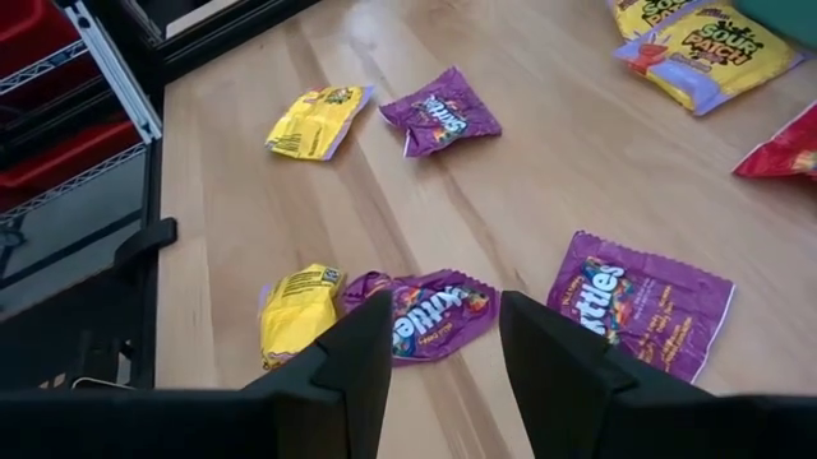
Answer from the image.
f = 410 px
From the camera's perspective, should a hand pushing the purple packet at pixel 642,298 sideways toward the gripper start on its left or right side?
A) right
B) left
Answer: A)
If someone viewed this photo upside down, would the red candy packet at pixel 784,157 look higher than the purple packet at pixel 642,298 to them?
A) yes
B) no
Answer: B)
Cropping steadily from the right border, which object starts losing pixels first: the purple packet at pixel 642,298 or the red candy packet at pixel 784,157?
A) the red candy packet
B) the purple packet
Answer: A)
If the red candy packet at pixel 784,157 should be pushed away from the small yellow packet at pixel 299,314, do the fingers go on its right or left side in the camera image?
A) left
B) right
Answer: A)
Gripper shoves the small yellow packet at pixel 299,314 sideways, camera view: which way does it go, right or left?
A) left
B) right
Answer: A)
